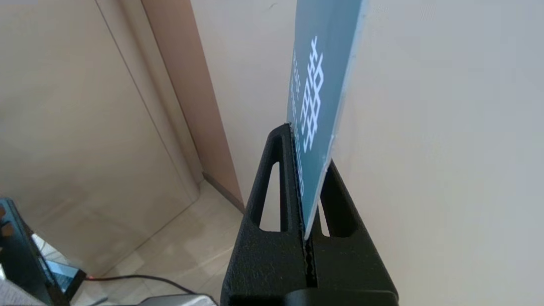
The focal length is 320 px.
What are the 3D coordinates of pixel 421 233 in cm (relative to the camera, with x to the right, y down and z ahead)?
(19.8, 10.8, 43.2)

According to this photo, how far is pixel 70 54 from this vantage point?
644 millimetres

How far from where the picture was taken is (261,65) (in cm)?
43.6

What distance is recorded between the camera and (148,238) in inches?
40.98

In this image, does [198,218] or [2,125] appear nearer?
[2,125]

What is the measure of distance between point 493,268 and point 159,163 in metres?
0.83

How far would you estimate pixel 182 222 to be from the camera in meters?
1.07

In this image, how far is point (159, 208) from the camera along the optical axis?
1.02 meters

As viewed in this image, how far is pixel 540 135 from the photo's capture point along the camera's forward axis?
0.25 meters

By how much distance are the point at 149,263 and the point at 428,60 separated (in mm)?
990

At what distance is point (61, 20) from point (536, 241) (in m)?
0.80

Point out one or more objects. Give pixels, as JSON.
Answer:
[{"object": "sign", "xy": [323, 68]}]

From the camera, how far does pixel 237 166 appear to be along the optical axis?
71.4 centimetres

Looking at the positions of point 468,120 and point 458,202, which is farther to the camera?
point 458,202

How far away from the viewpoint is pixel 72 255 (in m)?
0.85

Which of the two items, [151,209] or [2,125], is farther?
[151,209]

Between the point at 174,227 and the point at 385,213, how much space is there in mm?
799

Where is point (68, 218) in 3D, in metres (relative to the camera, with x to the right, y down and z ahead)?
(-0.517, 0.164, 0.792)
